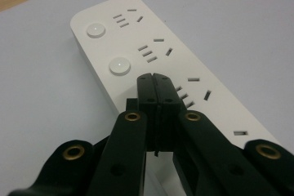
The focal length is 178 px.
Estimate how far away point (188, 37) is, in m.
0.182
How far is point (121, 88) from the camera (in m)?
0.116
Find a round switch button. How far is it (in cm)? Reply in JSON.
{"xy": [118, 65], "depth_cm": 12.2}
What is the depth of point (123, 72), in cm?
12.0
